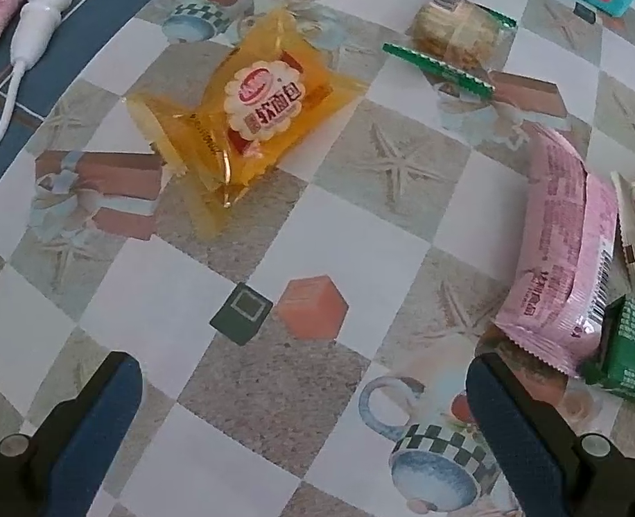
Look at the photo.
Query: Work out how far pixel (41, 91) is from the camera's viewpoint. Reply in plain English.
Result: Its depth is about 235 mm.
Query: how far between pixel (454, 366) and pixel (41, 91)
Reply in plain English.
Result: Straight line: 306 mm.
Query: Need depth of pixel (623, 191) from the camera. Reply in plain English.
Result: 184 mm.
Query: Could you work out the distance between pixel (472, 36) and pixel (215, 369)? Reply in plain English.
Result: ~223 mm
Query: Which of these is closer to the viewer: pixel (454, 366) or pixel (50, 174)? Reply in plain English.
Result: The closer one is pixel (454, 366).
Query: Camera-to-pixel (215, 369) range? Reply in plain English.
Result: The depth is 182 mm.
